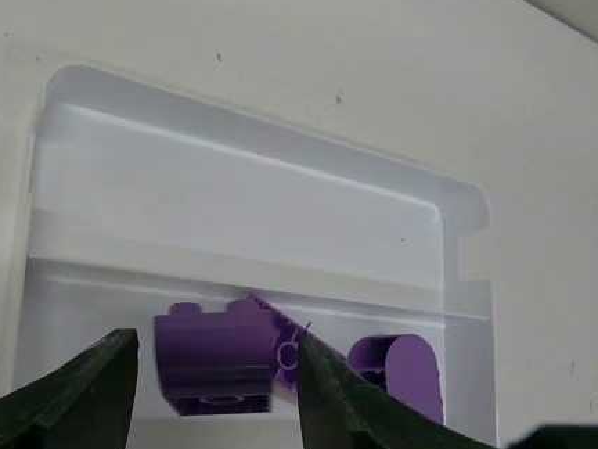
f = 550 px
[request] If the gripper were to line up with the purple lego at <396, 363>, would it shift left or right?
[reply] Right
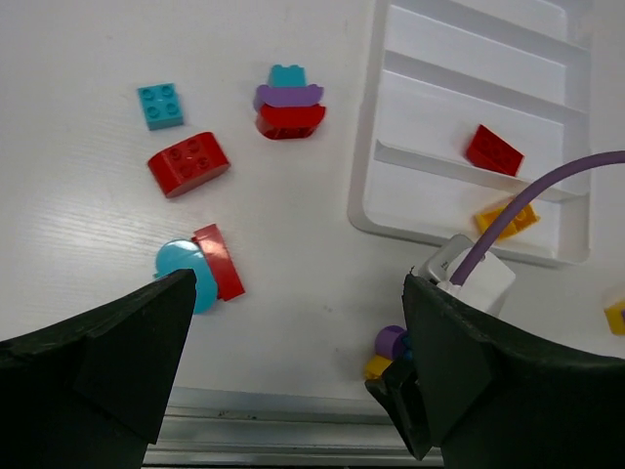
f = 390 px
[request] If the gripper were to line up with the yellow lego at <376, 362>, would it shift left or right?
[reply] Right
